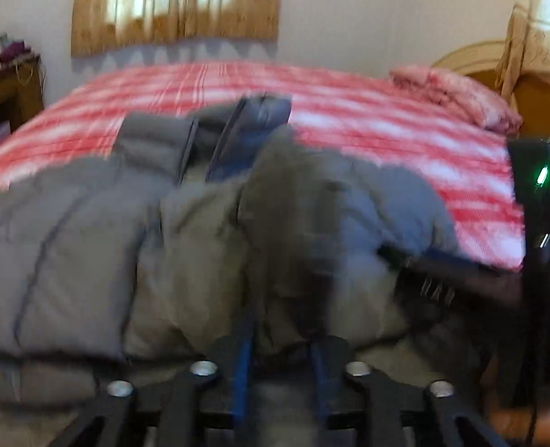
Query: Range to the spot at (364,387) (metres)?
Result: 0.066 meters.
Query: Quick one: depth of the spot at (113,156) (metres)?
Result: 0.252 meters.
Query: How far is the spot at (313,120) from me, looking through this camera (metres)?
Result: 0.470 meters.
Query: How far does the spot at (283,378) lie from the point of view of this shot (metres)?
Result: 0.112 meters.
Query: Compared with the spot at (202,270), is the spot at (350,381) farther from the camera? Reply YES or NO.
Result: NO.
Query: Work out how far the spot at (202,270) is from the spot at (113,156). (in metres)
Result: 0.201 meters.
